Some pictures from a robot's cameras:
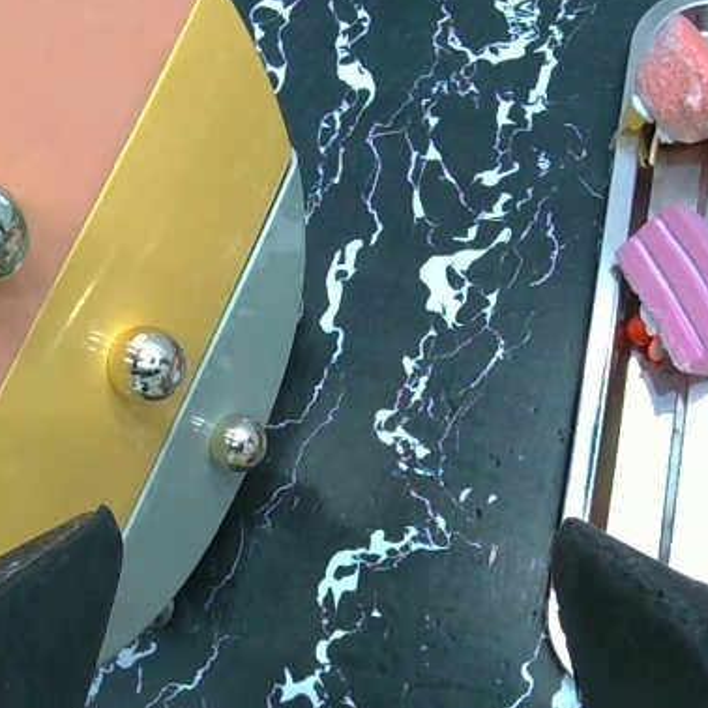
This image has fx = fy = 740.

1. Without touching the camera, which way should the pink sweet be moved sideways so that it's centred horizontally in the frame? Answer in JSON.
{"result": "left"}
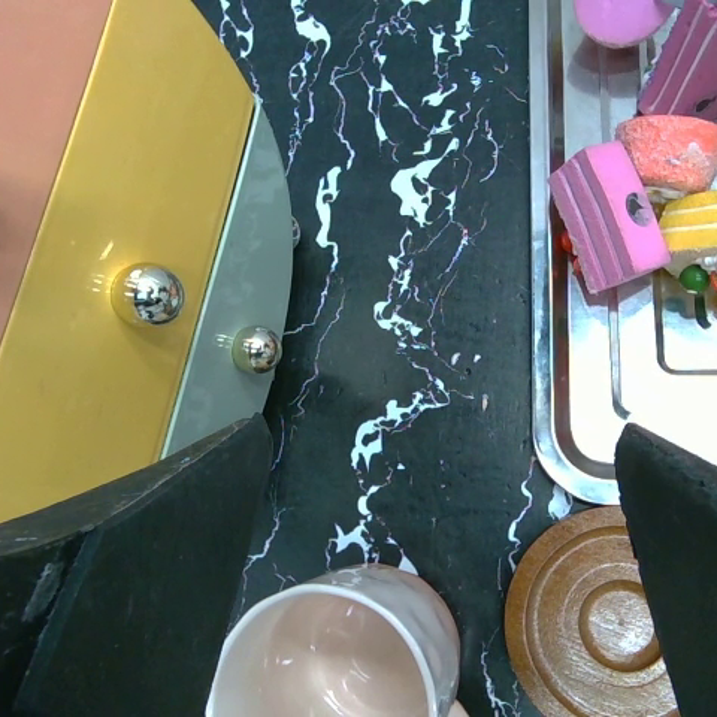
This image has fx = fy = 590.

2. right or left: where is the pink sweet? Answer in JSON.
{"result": "right"}
